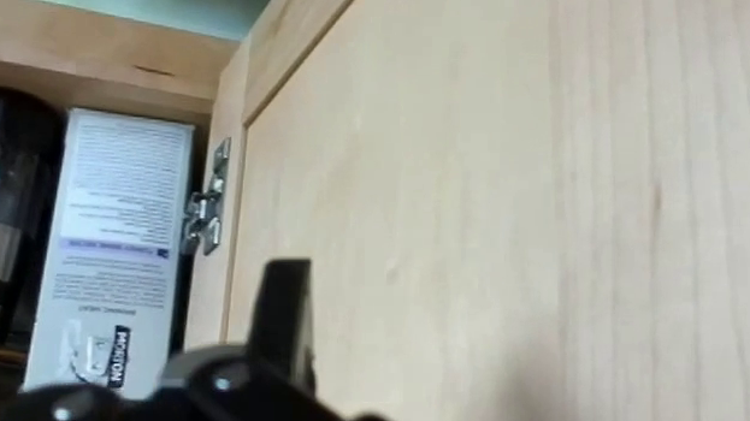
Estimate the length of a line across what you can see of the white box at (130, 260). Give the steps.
Actual size ≈ 7.1 cm
Edges: (47, 248), (177, 267)
Apparent size = √((177 − 47)² + (267 − 248)²) = 131 px
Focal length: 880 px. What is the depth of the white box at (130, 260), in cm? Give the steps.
Depth = focal length × actual size ÷ apparent size = 880 × 7.1 ÷ 131 = 47.7 cm
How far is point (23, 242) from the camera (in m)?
0.499
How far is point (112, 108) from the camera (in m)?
0.522
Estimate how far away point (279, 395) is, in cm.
11.1
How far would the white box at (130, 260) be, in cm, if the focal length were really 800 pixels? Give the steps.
Depth = focal length × actual size ÷ apparent size = 800 × 7.1 ÷ 131 = 43.4 cm
